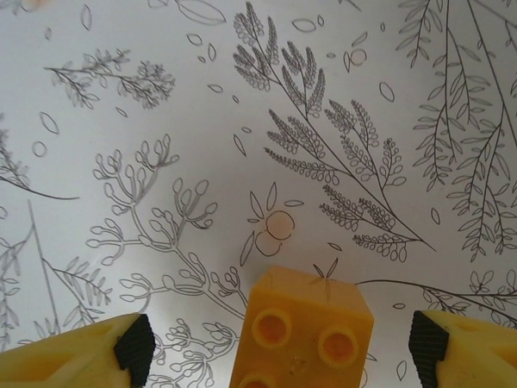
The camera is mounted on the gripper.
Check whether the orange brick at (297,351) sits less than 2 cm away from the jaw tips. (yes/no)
Yes.

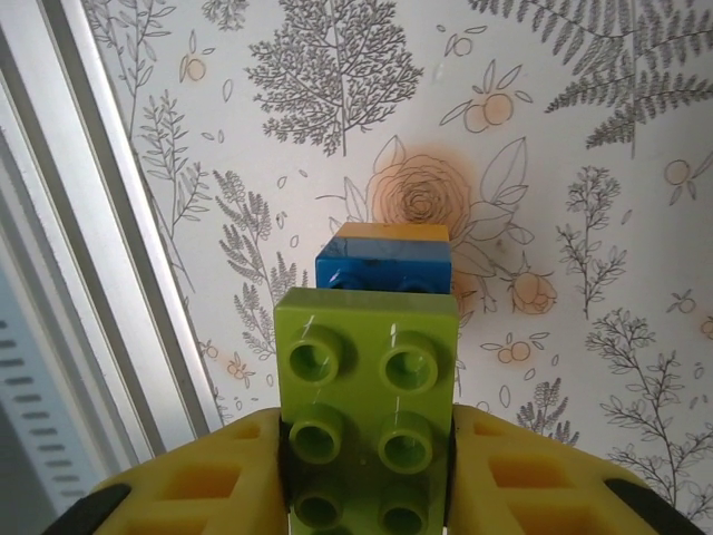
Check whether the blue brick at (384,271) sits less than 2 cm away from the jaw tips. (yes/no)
No.

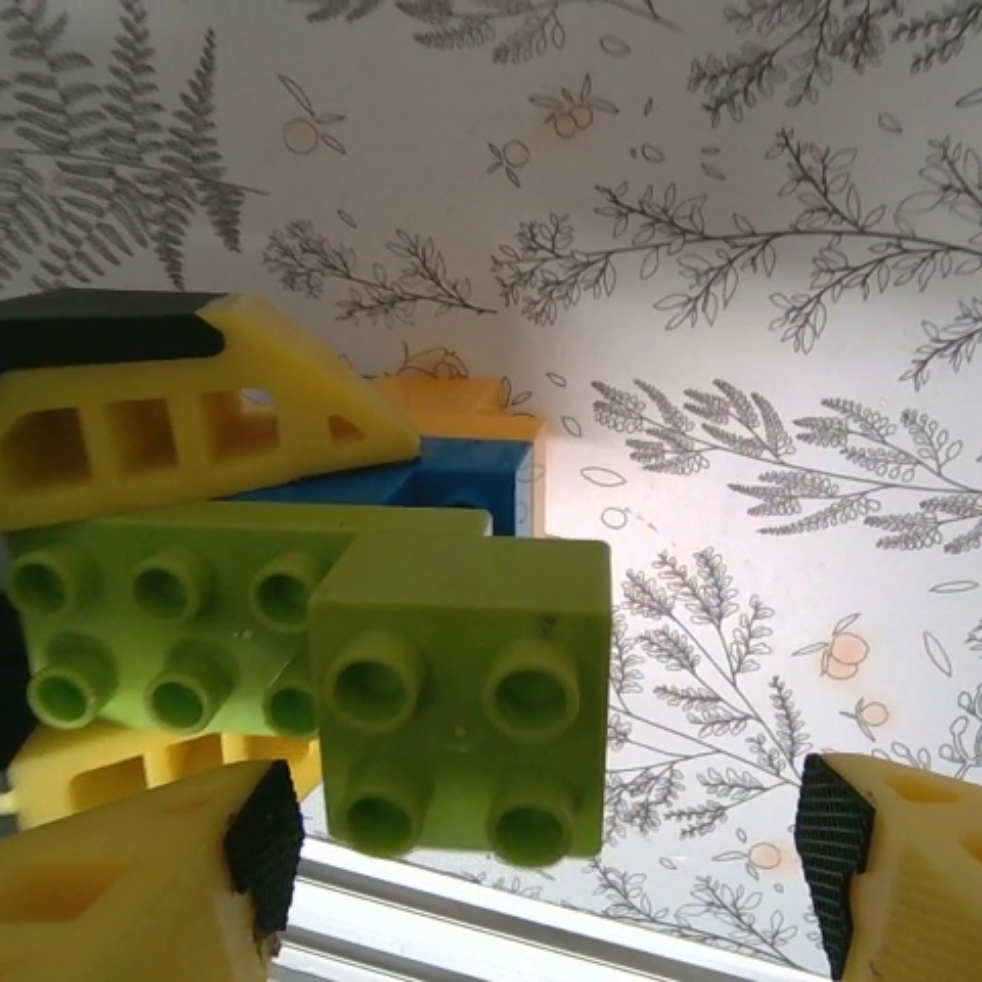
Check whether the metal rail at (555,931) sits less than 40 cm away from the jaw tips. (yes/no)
Yes.

